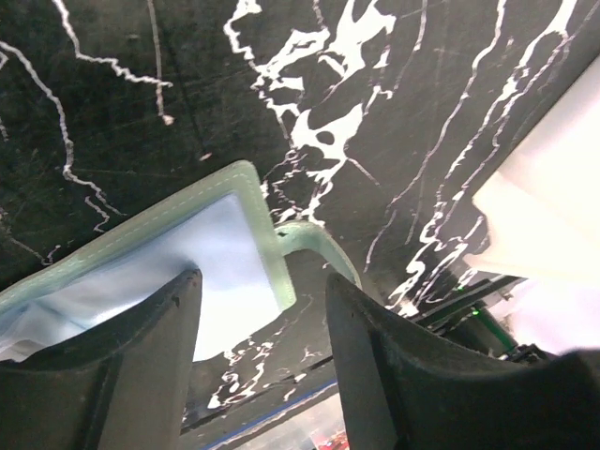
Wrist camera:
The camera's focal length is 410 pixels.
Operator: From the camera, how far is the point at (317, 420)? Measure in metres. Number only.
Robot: 0.561
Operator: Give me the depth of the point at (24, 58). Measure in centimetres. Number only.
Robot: 7.2
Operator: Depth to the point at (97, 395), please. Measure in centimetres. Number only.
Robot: 6.1
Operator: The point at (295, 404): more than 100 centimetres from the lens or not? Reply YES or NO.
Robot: NO
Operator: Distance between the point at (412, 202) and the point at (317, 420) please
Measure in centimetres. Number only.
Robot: 45.3
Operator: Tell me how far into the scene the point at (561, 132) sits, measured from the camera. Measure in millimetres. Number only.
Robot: 211
